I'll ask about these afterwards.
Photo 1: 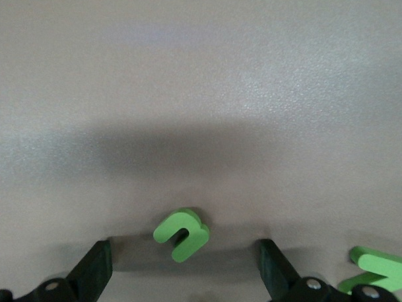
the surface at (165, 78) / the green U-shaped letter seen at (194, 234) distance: 8 cm
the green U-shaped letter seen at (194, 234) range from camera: 13 cm
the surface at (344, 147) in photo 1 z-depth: 13 cm
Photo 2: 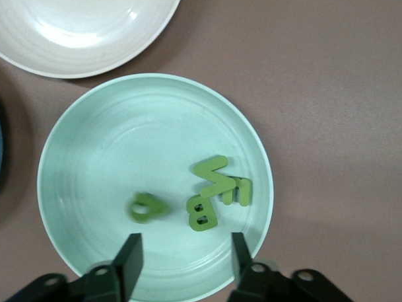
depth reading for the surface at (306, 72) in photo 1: 13 cm
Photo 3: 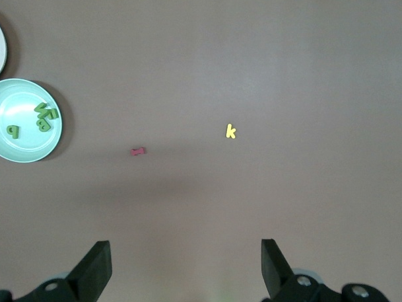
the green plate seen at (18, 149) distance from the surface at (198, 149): 44 cm
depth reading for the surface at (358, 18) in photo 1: 12 cm
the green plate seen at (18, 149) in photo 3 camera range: 63 cm
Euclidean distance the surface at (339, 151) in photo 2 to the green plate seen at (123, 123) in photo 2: 19 cm
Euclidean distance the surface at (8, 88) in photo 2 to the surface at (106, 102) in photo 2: 11 cm
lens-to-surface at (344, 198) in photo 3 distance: 66 cm
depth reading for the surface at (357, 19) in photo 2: 21 cm
